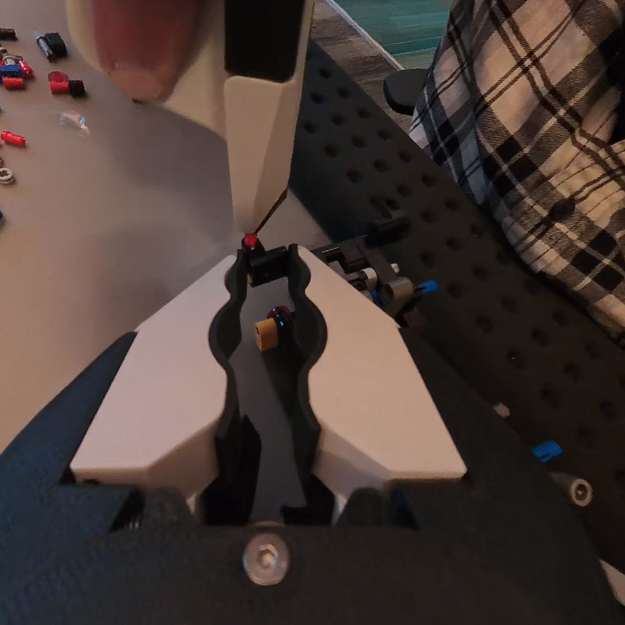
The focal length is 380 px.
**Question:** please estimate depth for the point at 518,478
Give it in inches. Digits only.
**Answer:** 2.7

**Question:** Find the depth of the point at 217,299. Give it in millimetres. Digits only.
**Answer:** 102

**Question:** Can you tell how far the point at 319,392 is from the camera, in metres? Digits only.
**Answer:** 0.079

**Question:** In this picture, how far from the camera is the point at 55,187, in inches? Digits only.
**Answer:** 7.0

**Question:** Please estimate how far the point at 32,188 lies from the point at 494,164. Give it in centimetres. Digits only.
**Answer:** 24.6

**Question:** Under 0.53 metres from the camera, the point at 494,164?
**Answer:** Yep.

